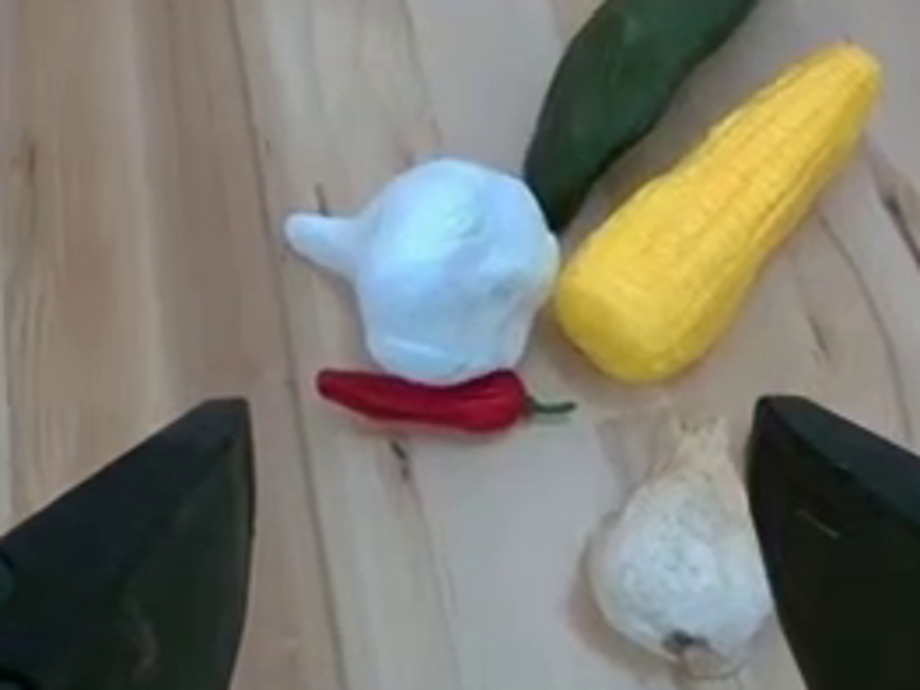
Prompt: If the dark cucumber tows the small red chili at (480, 408) behind it, which way is the pair heading in the image, right or left?
Response: right

Prompt: Which image half, left or right, should the arm drop a lid in so it is on the other side from the dark cucumber?
Response: left

Prompt: Scanning the image like a line of Arabic text, which would you come to first, the small red chili at (480, 408) or the yellow corn cob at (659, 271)?
Response: the yellow corn cob

Prompt: If objects in the photo were listed from top to bottom, which of the yellow corn cob or the dark cucumber would come later?
Response: the yellow corn cob

Prompt: Is it false that the yellow corn cob sits right of the photo's centre?
Response: no

